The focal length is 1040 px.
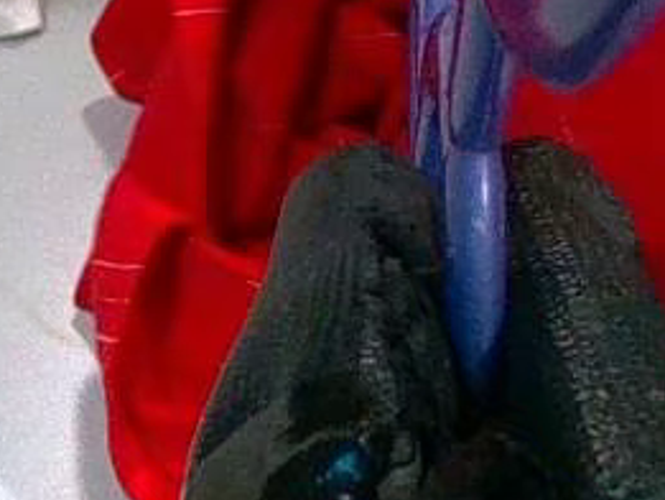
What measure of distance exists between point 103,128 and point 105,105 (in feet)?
0.037

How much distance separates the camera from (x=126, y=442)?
0.678 feet

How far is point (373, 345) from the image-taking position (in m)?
0.064

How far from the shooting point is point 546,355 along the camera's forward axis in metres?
0.066

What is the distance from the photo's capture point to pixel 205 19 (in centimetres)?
21.3

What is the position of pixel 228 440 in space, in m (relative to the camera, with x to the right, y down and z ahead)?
(-0.006, 0.011, 0.065)

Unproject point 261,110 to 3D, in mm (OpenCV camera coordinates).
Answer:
(-15, -29, 217)

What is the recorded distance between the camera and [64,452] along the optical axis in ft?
0.751

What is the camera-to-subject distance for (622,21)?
0.174 ft

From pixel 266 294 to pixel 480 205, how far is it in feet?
0.054

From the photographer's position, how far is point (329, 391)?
62 mm

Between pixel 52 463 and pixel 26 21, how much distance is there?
0.158m

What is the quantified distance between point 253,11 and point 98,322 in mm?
72

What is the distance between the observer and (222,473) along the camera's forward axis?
0.209 feet

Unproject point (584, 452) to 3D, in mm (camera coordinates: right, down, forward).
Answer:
(14, 11, 60)

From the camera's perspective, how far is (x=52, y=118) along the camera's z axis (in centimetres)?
30.4
